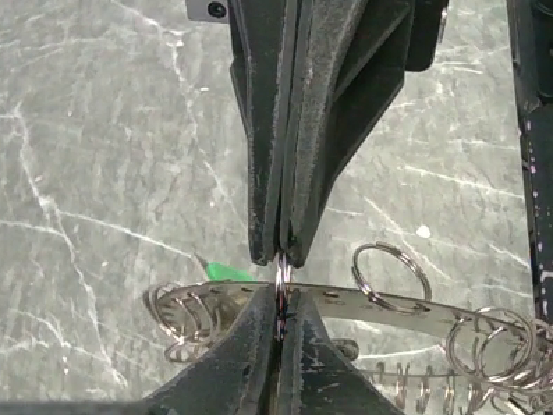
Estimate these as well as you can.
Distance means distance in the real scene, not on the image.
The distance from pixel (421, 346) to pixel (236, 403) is 34.0 centimeters.
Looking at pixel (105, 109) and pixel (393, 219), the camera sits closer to pixel (393, 219).
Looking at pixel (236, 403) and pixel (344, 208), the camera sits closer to pixel (236, 403).
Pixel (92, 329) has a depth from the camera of 50.0 centimeters.
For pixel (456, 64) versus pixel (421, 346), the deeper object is pixel (456, 64).
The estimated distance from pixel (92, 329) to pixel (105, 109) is 23.1 centimeters.
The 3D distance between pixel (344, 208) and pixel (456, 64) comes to 15.4 centimeters.
